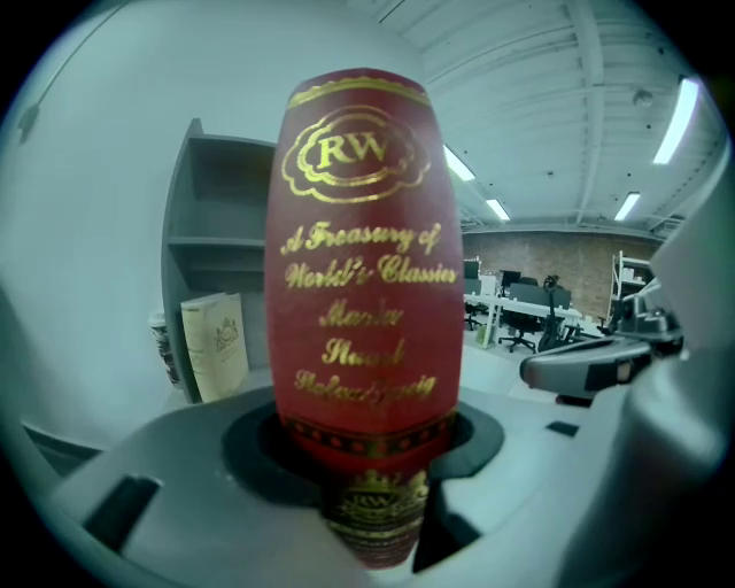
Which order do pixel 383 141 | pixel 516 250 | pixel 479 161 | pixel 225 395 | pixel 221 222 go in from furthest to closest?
1. pixel 516 250
2. pixel 479 161
3. pixel 221 222
4. pixel 225 395
5. pixel 383 141

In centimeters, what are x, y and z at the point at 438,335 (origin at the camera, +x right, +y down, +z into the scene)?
(2.7, 1.6, 6.1)

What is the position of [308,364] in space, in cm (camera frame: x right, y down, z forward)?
(-2.2, 2.6, 6.0)

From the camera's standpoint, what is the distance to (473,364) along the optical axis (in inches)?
20.94

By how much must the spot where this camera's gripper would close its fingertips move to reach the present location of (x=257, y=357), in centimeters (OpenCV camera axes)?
(-31.6, 12.6, 31.5)

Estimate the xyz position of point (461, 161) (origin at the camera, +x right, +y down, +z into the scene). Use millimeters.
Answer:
(1155, -1640, 1673)

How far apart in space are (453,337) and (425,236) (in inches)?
1.62

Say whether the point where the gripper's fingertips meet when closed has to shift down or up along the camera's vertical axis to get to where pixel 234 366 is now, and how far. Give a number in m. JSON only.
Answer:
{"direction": "down", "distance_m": 0.116}

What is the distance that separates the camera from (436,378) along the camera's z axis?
62 mm

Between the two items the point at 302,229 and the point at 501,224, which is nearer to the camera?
the point at 302,229

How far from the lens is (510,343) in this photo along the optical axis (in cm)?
231.0

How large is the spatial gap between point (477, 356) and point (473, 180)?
3472 millimetres

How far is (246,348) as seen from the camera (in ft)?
1.333

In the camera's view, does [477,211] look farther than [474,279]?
Yes

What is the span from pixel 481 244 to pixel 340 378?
18.096 feet

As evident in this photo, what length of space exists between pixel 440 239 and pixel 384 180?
3.0 centimetres

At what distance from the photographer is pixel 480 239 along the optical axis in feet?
14.113

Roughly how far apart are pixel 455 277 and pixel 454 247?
12 millimetres

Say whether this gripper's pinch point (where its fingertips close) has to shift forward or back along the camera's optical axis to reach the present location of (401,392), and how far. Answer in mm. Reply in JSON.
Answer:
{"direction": "back", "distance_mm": 52}

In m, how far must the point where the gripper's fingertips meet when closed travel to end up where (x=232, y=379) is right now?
0.397

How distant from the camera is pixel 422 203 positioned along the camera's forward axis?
0.060m

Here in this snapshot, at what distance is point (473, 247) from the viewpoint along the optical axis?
4.459 metres

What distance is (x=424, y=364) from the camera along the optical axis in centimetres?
6.0

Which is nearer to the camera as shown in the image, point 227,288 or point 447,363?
point 447,363

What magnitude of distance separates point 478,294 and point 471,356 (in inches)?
84.42

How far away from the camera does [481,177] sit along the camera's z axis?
95.42 inches

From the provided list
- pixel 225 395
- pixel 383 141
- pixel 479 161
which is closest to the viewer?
pixel 383 141
